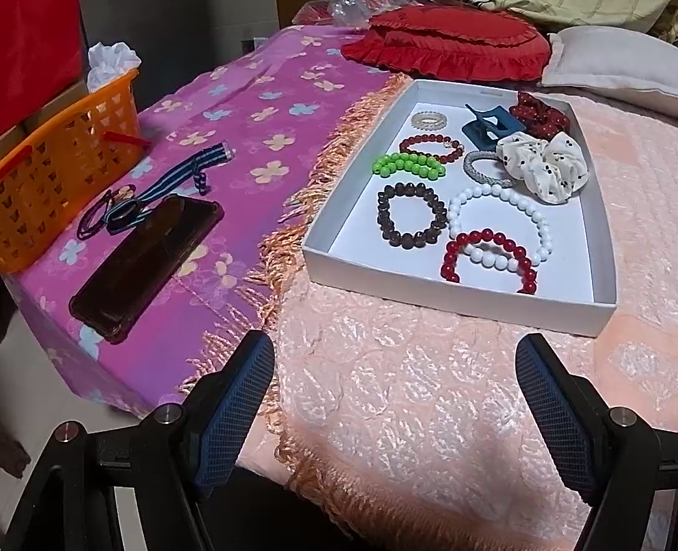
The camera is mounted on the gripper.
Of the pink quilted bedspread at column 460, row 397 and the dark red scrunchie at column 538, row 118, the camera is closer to the pink quilted bedspread.
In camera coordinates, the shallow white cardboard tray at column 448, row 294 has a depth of 9.1 in.
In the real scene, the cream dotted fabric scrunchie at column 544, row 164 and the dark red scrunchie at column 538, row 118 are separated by 5.0 in, point to point.
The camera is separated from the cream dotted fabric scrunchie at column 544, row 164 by 11.3 in.
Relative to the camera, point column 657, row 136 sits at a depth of 15.2 in.
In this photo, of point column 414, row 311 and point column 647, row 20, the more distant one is point column 647, row 20.
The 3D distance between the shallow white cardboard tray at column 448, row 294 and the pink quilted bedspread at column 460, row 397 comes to 2.5 in.
